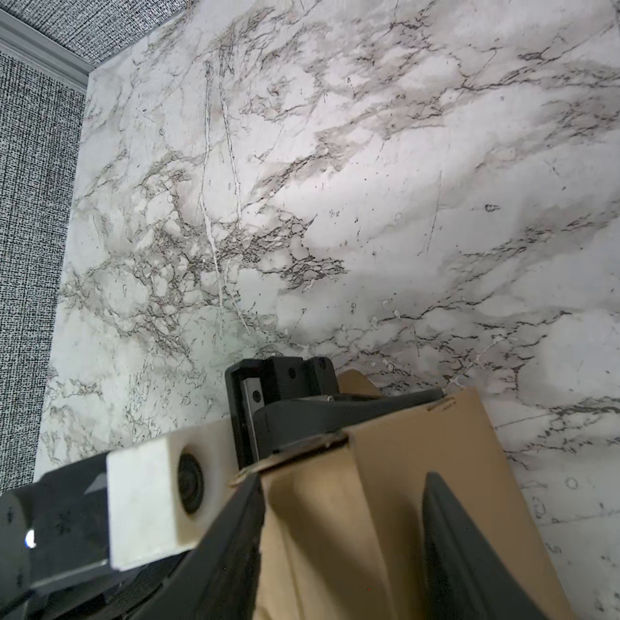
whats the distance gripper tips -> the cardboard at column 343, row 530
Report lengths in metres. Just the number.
0.010

